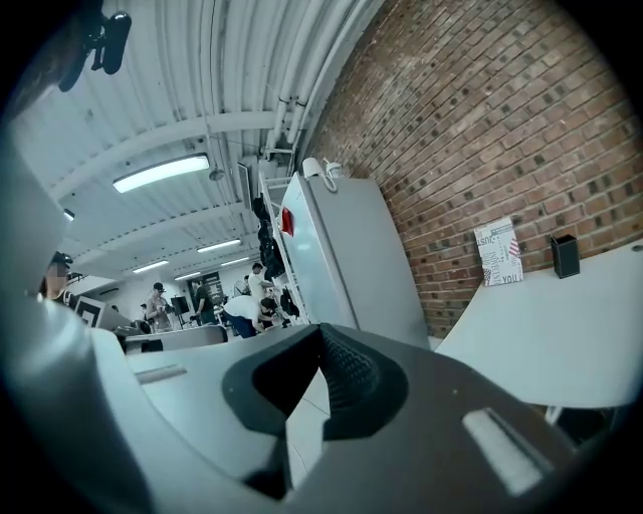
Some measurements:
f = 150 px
Measured from the camera, the closer of point 260,119 and point 333,171 is point 333,171.
Out of point 285,246 and point 362,191, the one further from the camera is point 285,246.
Comparing how far point 214,232 and point 385,262 are from the camera, the farther is point 214,232.
Looking through the camera, point 417,145 is about 64.2 cm away.
The vector from point 385,262 to point 285,246 has a length of 68.7 cm.
The distance separating point 417,145 and point 362,191 is roughly 40.9 cm.
